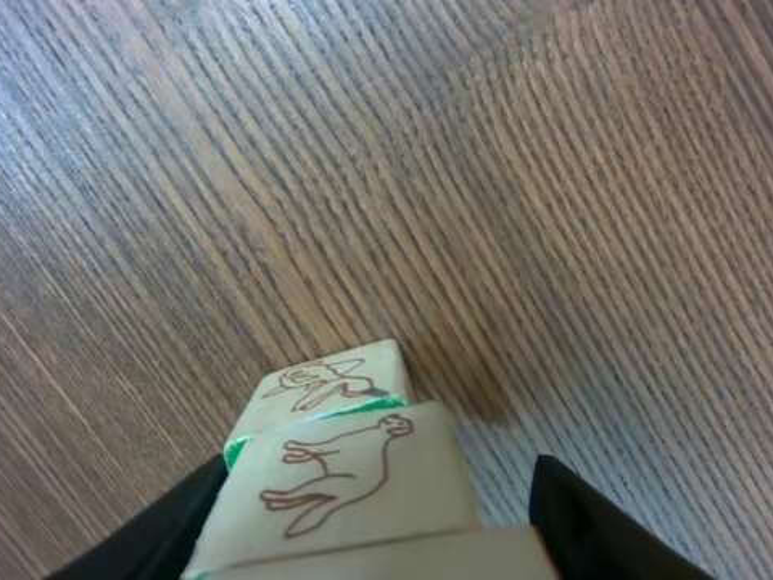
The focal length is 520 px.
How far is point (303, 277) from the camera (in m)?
0.11
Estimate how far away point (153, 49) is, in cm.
10.0
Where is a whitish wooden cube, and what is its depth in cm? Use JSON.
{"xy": [343, 482], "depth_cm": 7.0}
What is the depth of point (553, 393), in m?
0.11
